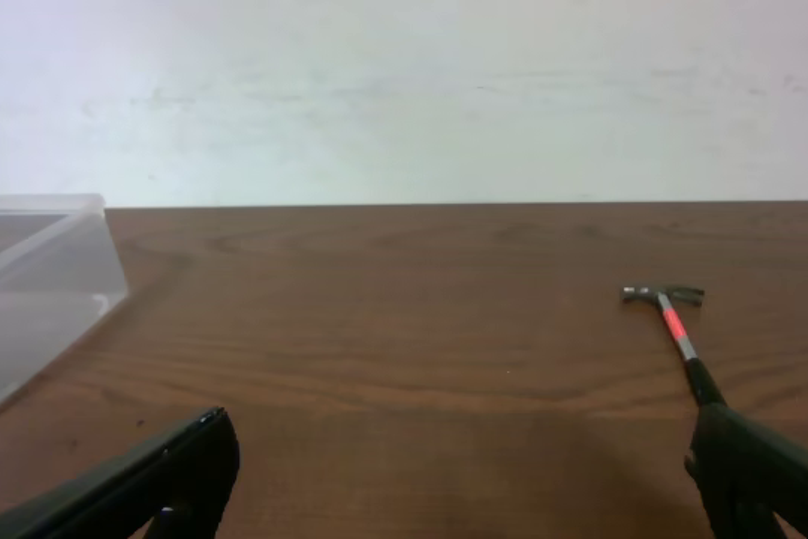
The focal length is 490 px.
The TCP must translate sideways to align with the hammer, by 17.3 cm right.
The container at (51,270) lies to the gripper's left.
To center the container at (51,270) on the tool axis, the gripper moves 31.2 cm left and 8.4 cm down.
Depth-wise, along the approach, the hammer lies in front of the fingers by 29.4 cm.
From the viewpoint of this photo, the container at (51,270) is 37.0 cm away.
